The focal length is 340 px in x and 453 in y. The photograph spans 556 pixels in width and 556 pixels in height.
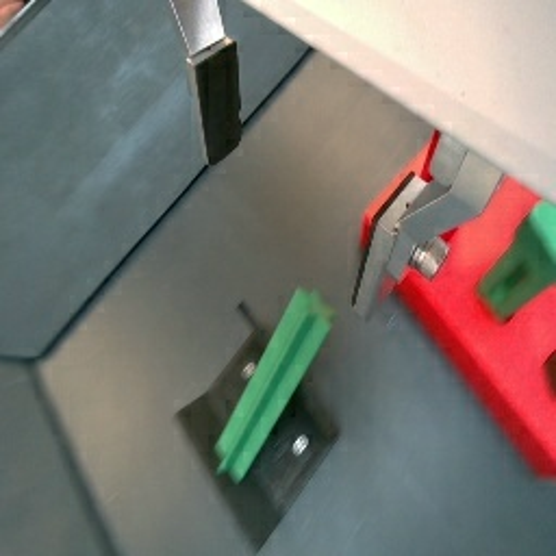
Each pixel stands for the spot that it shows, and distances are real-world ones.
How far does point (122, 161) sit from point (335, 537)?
381 mm

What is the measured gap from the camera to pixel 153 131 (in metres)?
0.41

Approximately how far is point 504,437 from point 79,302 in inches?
18.47

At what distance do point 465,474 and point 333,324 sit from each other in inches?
6.21

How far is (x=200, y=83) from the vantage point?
0.15 m

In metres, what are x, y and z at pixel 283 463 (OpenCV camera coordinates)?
(0.011, 0.135, 0.328)

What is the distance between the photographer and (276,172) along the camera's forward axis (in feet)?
1.39

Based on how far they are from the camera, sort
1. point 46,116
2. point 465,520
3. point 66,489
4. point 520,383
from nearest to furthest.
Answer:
1. point 520,383
2. point 465,520
3. point 66,489
4. point 46,116

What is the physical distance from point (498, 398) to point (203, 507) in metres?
0.28

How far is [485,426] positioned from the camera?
31.3cm

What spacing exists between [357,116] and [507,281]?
0.756ft

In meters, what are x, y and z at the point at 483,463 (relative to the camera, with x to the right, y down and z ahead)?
(0.192, 0.127, 0.305)

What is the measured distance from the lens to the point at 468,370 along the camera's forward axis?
310mm

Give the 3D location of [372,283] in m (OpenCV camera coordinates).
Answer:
(0.036, 0.001, 0.120)

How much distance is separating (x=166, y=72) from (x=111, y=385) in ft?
0.93

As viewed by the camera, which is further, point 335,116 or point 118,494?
point 335,116

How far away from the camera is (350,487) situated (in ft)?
1.05

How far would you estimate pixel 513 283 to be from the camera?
0.27 meters

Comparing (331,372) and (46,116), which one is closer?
(331,372)

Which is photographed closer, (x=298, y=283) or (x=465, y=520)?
(x=465, y=520)

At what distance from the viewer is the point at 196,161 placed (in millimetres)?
431

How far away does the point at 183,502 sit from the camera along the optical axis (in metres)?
0.34

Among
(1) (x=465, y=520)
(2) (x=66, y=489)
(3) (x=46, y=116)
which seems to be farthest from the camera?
(3) (x=46, y=116)
